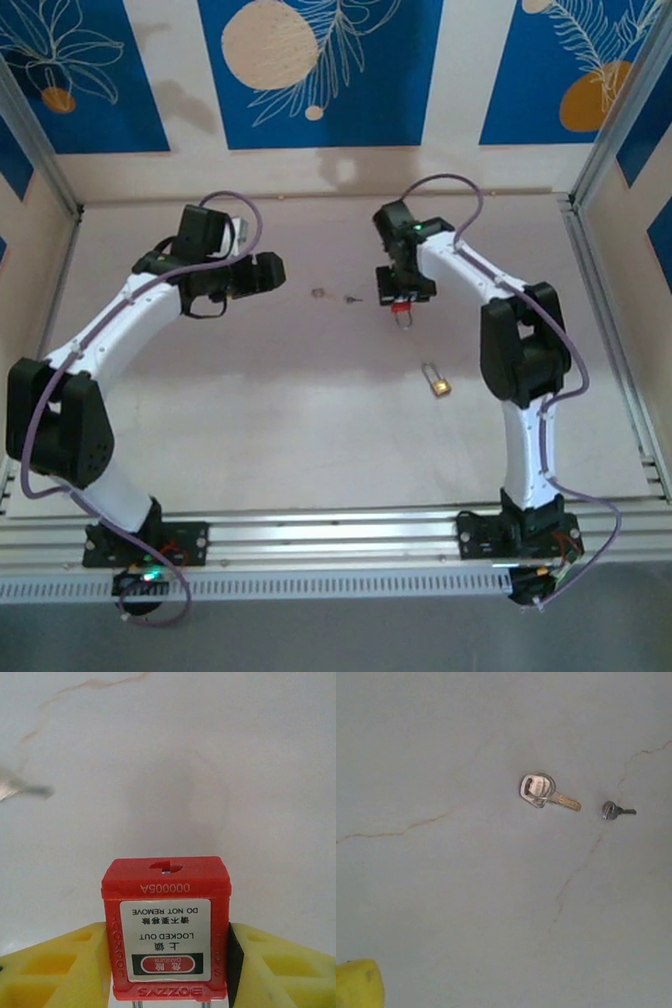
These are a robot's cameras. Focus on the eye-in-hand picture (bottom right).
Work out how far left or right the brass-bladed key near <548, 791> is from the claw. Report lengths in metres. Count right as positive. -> 0.010
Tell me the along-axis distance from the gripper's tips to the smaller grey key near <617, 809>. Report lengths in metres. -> 0.227
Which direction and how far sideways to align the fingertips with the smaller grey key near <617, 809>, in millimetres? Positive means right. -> 68
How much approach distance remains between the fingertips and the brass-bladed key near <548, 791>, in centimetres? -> 20.8
